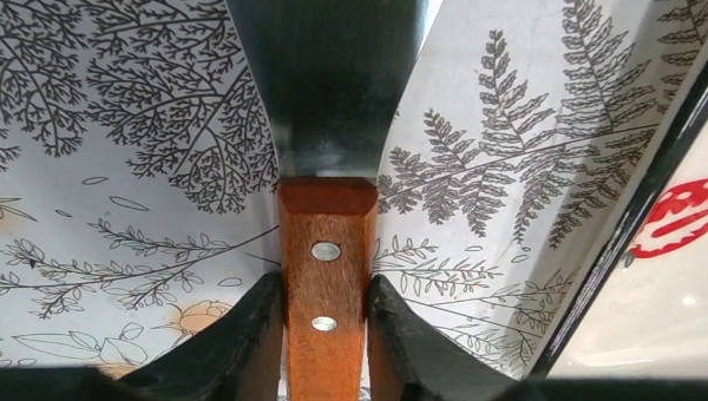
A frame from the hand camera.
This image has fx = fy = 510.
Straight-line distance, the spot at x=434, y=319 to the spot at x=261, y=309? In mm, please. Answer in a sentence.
Measured point to point, the spot at x=434, y=319 and the spot at x=261, y=309 are 82 mm apart.

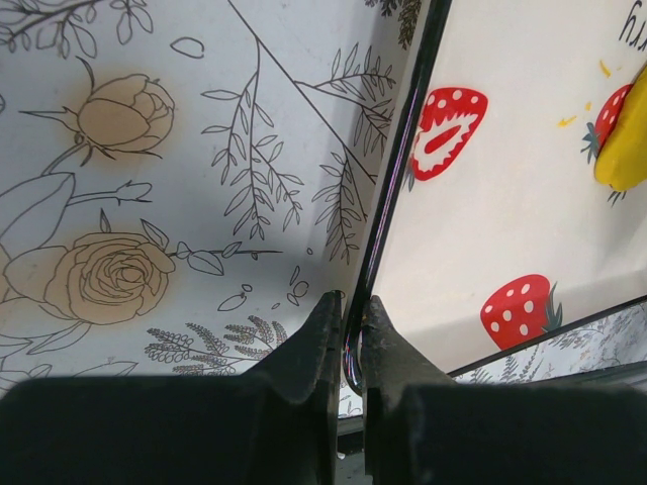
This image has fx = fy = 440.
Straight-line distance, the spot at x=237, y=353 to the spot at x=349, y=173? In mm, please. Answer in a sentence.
Measured point to point, the spot at x=237, y=353 and the spot at x=349, y=173 are 68 mm apart.

